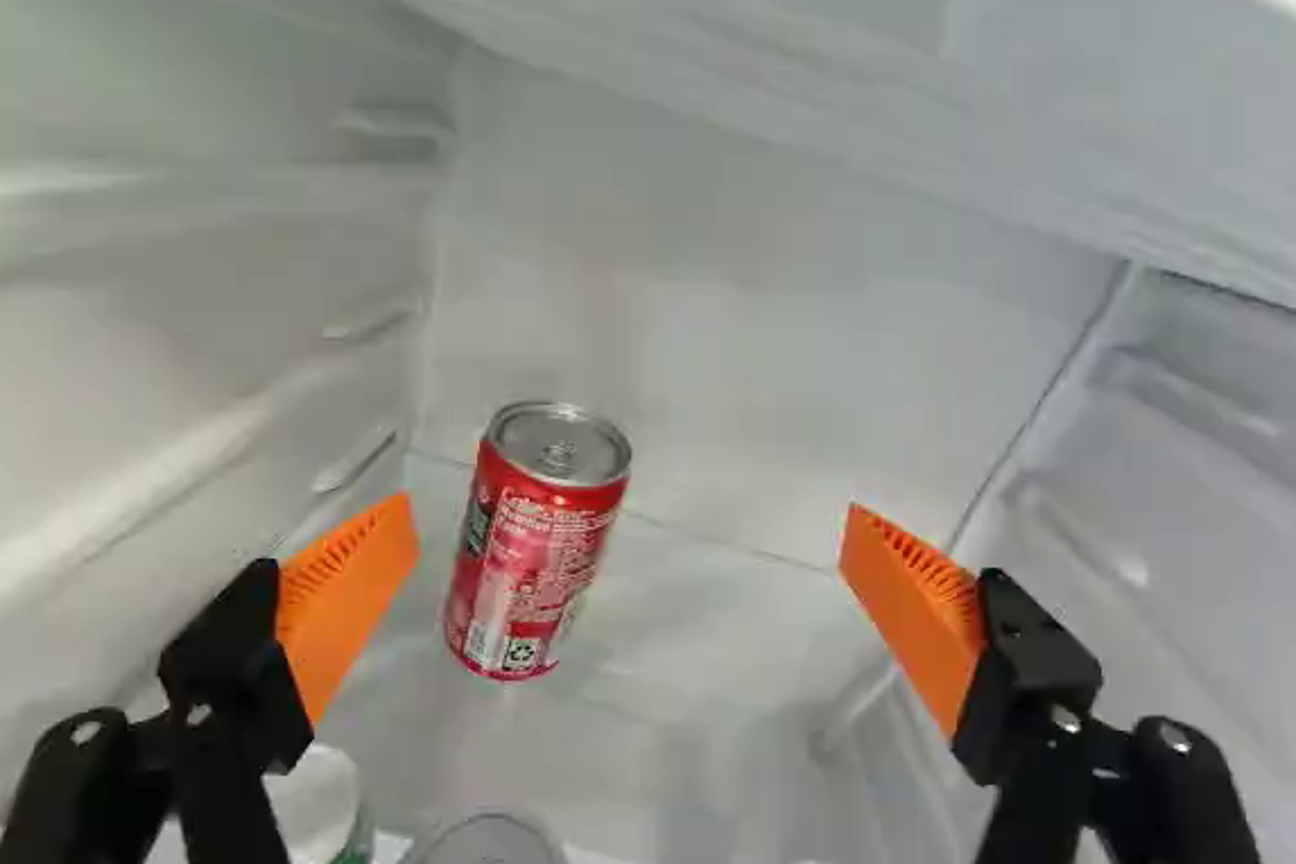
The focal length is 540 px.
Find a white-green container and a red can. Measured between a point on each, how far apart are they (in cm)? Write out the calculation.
White-green container: at (322, 817), depth: about 19.2 cm
Red can: at (537, 543), depth: about 19.0 cm
Offset in the image plane: about 12.7 cm
Depth offset = 19.2 - 19.0 = 0.2 cm
Straight-line distance = sqrt(offset in the image plane^2 + depth offset^2) = sqrt(12.7^2 + 0.2^2) = 12.7 cm
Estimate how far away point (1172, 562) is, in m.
0.238
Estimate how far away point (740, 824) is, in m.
0.360
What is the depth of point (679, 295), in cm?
31.2
